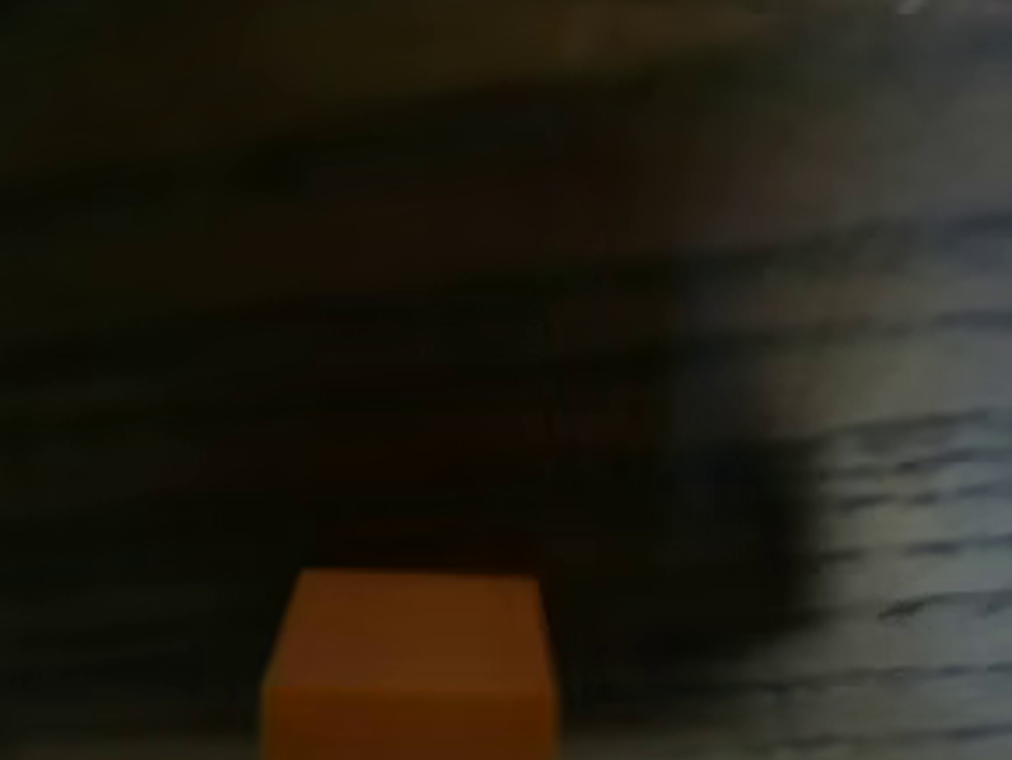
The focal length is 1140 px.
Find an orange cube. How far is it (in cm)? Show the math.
Position in the image: (411, 677)
Endpoints: (264, 754), (555, 754)
Span in pixels = 555 - 264 = 291 px
True span ≈ 2.4 cm
Depth = focal length · true span / span in pixels = 1140 · 2.4 / 291 = 9.4 cm
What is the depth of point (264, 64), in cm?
10.8
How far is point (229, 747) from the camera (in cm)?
12.6
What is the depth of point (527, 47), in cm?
10.9
